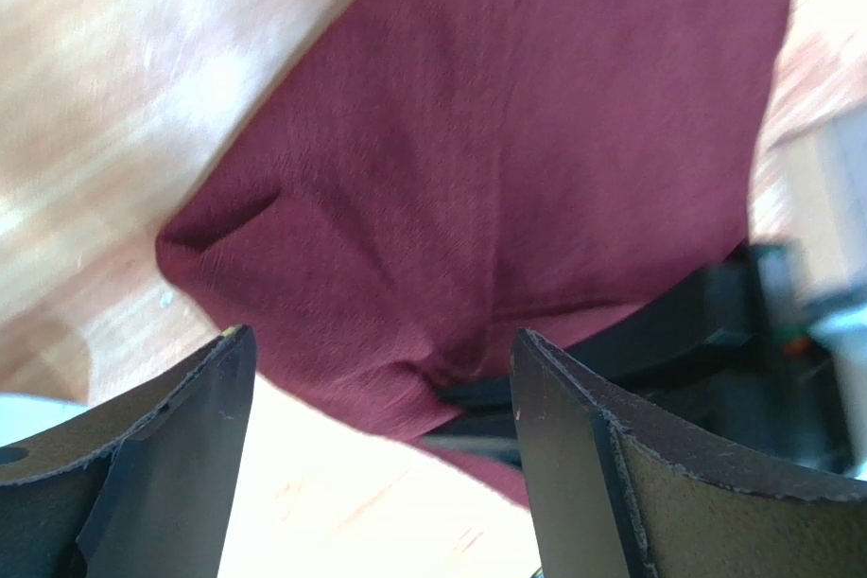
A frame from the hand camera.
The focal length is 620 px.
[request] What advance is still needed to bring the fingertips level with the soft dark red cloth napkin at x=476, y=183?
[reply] approx. 0.081 m
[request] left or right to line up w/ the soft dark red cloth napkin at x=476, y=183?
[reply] right
